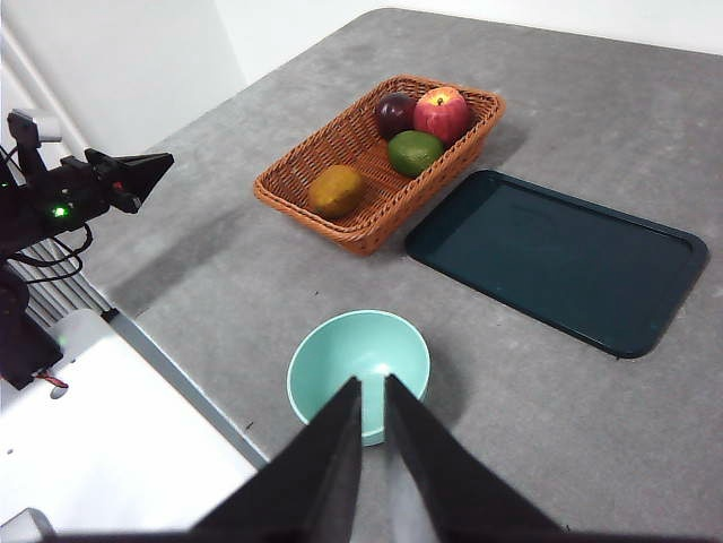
If this photo were flipped vertically, which side would the dark tray located at (x=603, y=274) be on, left or right?
[A] right
[B] left
A
To move the dark tray located at (x=603, y=274) toward the middle of the image, do I slide it right or left?
[A] right
[B] left
B
